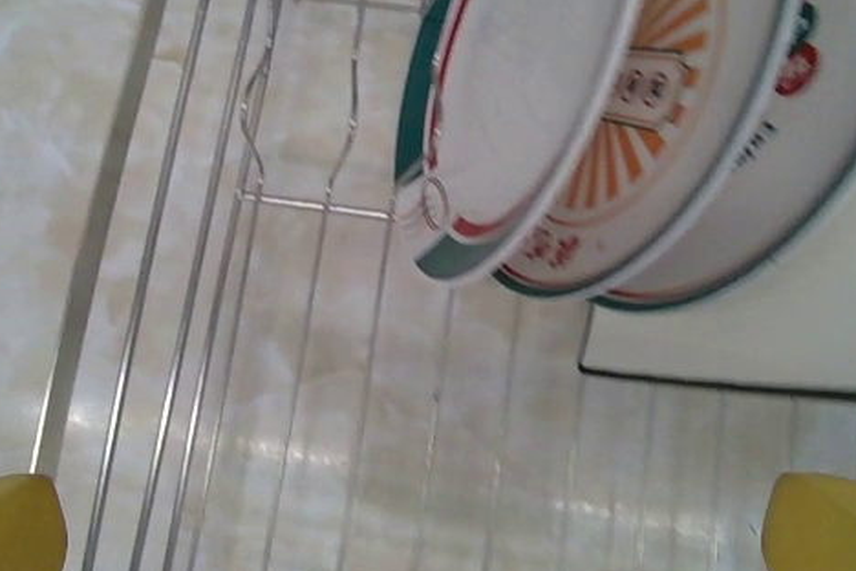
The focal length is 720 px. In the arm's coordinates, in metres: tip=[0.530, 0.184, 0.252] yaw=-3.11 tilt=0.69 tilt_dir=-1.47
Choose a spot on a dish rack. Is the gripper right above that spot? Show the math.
Dish rack: pixel (386, 478)
Going straight down, the gripper lands at: (440, 440)
Offset right in the picture ≈ -0.024 m
Offset up in the picture ≈ -0.016 m
Picture right, in the arm's axes = (cos(yaw), sin(yaw)) = (cos(-3.11), sin(-3.11)) = (-1.000, -0.032)
Picture up, in the arm's axes = (-sin(yaw), cos(yaw)) = (0.032, -1.000)
Move = offset right × picture right + offset up × picture up = -0.024 × (-1.000, -0.032) + (-0.016) × (0.032, -1.000) = (0.023, 0.017) m
Target = tip + move = (0.530, 0.184) + (0.023, 0.017) = (0.553, 0.201) m
Distance to move = √(0.023² + 0.017²) = 0.029 m
Lined up (within 0.02 m)? 0.029 ≥ 0.02, so no
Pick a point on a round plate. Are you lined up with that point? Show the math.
Round plate: pixel (716, 21)
Going straight down, the gripper lands at: (440, 440)
Offset right in the picture ≈ 0.087 m
Offset up in the picture ≈ 0.125 m
Picture right, in the arm's axes = (cos(yaw), sin(yaw)) = (cos(-3.11), sin(-3.11)) = (-1.000, -0.032)
Picture up, in the arm's axes = (-sin(yaw), cos(yaw)) = (0.032, -1.000)
Move = offset right × picture right + offset up × picture up = 0.087 × (-1.000, -0.032) + 0.125 × (0.032, -1.000) = (-0.083, -0.128) m
Target = tip + move = (0.530, 0.184) + (-0.083, -0.128) = (0.447, 0.056) m
Distance to move = √((-0.083)² + (-0.128)²) = 0.153 m
Lined up (within 0.02 m)? 0.153 ≥ 0.02, so no
